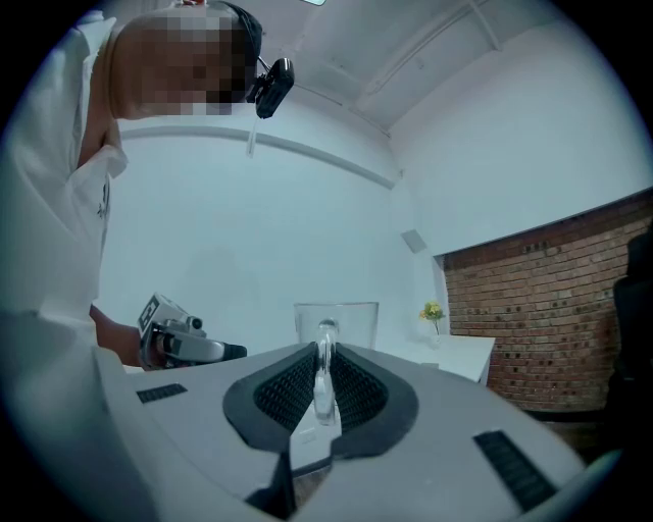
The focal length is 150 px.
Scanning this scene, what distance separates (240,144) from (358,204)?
889 mm

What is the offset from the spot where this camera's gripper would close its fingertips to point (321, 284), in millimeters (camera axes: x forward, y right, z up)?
(701, -16, -69)

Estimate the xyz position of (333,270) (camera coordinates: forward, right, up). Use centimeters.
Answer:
(85.8, 3.8, -4.9)

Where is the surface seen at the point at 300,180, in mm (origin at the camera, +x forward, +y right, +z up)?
(882, -160, 502)

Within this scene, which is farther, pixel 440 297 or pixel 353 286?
pixel 440 297

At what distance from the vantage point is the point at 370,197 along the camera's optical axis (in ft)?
3.827

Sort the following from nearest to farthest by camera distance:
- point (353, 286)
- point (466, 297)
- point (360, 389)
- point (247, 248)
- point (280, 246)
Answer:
1. point (360, 389)
2. point (247, 248)
3. point (280, 246)
4. point (353, 286)
5. point (466, 297)

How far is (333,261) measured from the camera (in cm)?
87.0

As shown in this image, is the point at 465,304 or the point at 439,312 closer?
the point at 439,312

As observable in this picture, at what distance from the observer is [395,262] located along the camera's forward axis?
1134 mm

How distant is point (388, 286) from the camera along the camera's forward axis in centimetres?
104.3

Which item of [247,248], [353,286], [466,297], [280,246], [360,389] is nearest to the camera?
[360,389]

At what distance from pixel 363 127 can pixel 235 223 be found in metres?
1.644

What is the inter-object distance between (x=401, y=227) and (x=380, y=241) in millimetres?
298

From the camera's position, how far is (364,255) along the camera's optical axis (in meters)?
0.995

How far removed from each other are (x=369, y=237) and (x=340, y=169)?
0.568 meters

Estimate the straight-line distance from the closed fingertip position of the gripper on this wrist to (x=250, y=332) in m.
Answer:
0.642

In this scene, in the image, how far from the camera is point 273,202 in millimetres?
773

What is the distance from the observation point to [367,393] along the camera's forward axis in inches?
2.55

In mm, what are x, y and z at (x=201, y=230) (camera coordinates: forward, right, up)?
(579, -564, 141)

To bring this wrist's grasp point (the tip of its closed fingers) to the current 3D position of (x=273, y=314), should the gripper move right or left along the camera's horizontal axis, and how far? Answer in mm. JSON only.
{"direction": "left", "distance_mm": 232}

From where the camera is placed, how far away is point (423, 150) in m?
1.167

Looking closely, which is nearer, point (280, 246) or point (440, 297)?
point (280, 246)

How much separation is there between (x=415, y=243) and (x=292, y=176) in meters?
1.087

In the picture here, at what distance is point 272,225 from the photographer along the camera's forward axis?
0.746 m

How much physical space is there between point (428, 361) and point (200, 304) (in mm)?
1137

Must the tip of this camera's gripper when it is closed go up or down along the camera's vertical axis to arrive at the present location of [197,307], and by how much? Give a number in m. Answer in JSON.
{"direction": "down", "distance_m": 0.136}
